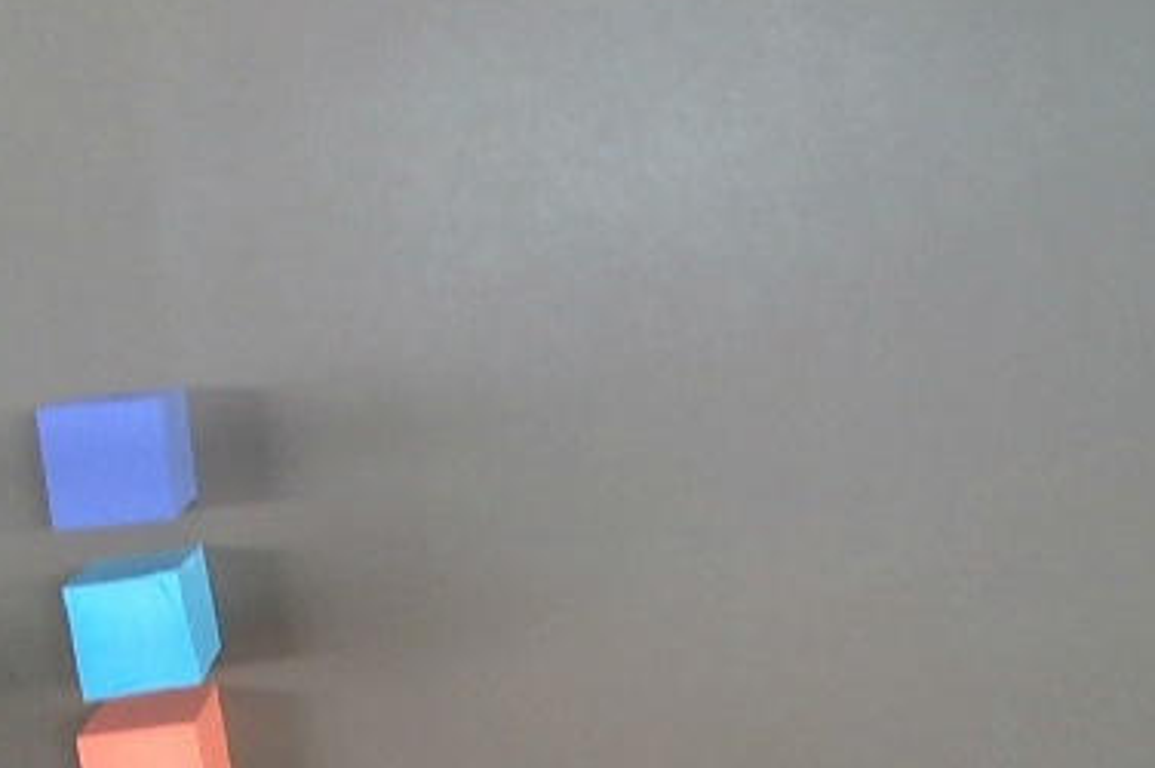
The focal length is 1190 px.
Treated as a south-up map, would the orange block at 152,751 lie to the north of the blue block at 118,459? yes
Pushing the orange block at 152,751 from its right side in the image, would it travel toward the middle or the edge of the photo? the edge
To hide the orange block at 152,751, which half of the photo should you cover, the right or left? left
